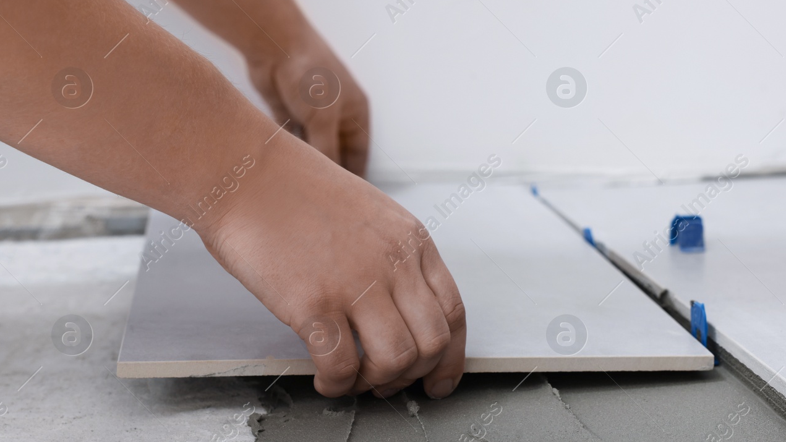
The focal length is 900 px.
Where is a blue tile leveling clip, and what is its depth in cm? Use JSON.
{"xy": [700, 324], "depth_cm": 45.4}
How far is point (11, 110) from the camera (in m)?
0.342
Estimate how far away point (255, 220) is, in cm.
38.0
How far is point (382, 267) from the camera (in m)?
0.383
